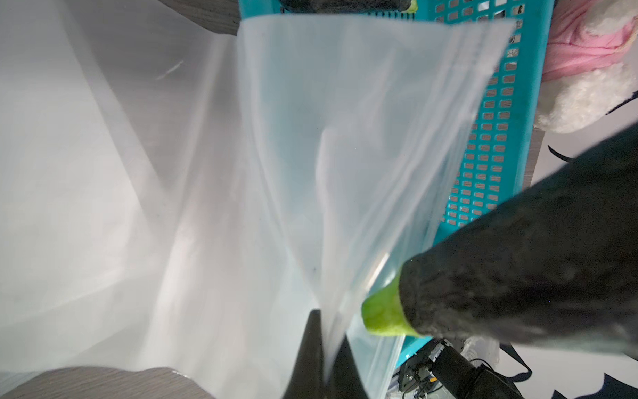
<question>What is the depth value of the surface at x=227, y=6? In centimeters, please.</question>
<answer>16.5 centimeters</answer>
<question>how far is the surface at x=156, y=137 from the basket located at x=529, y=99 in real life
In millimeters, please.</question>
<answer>321 millimeters</answer>
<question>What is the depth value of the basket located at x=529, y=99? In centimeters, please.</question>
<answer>21.5 centimeters</answer>
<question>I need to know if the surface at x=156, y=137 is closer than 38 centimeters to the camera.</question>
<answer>yes</answer>
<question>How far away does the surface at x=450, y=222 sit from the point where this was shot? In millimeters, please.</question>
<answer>315 millimeters</answer>
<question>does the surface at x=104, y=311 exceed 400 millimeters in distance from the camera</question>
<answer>no</answer>
